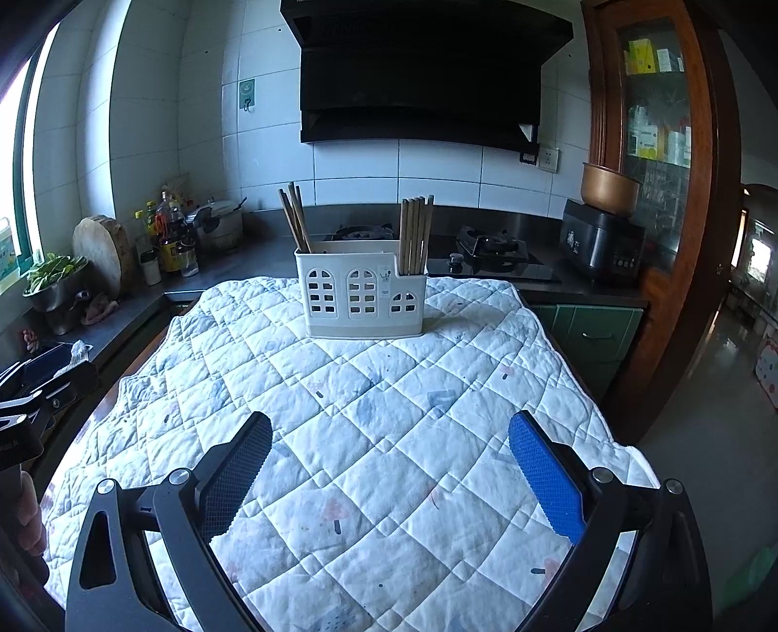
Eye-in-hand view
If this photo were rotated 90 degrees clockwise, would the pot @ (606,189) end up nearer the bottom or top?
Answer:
Bottom
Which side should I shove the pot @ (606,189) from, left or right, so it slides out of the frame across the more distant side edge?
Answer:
Right
